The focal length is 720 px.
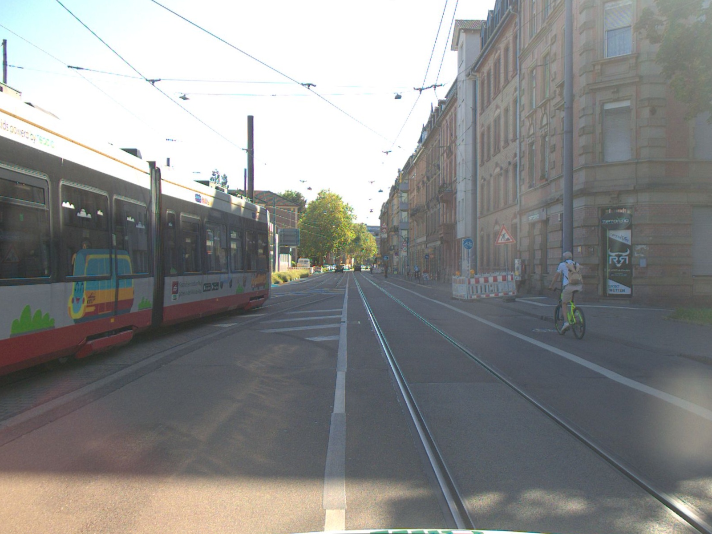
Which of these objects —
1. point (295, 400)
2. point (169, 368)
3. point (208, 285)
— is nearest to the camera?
point (295, 400)

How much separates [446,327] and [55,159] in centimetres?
1044

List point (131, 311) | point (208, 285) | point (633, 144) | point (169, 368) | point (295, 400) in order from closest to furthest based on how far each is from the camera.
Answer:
point (295, 400), point (169, 368), point (131, 311), point (208, 285), point (633, 144)

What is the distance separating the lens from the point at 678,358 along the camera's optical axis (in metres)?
12.0

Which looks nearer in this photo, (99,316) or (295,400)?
(295,400)

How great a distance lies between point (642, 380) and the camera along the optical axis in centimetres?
981

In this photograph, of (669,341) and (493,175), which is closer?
(669,341)

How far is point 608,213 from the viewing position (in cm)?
2575

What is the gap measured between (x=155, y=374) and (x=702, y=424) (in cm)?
687

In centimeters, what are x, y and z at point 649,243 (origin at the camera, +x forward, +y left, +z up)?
(2468, -1028, 78)

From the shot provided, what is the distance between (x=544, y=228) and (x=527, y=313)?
10.4m

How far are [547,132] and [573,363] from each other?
22511mm

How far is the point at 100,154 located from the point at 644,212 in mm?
19606

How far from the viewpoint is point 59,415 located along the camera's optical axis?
23.8 feet

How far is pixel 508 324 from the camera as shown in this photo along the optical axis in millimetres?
19025

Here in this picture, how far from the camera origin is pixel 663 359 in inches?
463

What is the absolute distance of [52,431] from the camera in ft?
21.6

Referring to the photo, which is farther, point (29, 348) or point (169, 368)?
point (169, 368)

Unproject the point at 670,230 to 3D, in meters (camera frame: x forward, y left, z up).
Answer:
(24.68, -11.01, 1.21)

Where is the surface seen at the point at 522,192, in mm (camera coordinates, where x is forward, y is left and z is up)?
(36217, -8465, 3611)

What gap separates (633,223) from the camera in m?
25.1

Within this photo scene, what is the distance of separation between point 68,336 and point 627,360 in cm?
853

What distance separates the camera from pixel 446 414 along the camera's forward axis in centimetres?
738
